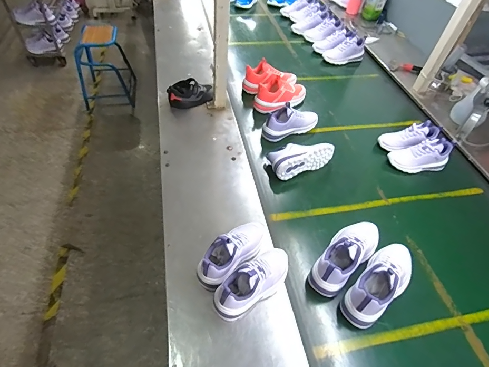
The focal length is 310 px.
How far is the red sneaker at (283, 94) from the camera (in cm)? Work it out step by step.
Opposite edges: (253, 103), (305, 89)
True span across the line of sight: about 21.4 cm
Span in the image = sqrt((305 - 253)^2 + (103 - 89)^2) = 54 px
Distance from the camera = focal length * true span / span in the image = 310 * 21.4 / 54 = 122.9 cm
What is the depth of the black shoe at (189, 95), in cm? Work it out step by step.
Opposite edges: (168, 99), (212, 86)
True span across the line of sight: about 17.1 cm
Span in the image = sqrt((212 - 168)^2 + (99 - 86)^2) = 46 px
Distance from the camera = focal length * true span / span in the image = 310 * 17.1 / 46 = 115.2 cm
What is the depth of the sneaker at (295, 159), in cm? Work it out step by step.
Opposite edges: (265, 165), (330, 143)
True span across the line of sight: about 22.2 cm
Span in the image = sqrt((330 - 265)^2 + (165 - 143)^2) = 69 px
Distance from the camera = focal length * true span / span in the image = 310 * 22.2 / 69 = 99.7 cm
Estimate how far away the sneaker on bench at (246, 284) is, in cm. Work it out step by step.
Opposite edges: (215, 309), (287, 256)
True span across the line of sight: about 19.5 cm
Span in the image = sqrt((287 - 215)^2 + (309 - 256)^2) = 89 px
Distance from the camera = focal length * true span / span in the image = 310 * 19.5 / 89 = 67.9 cm
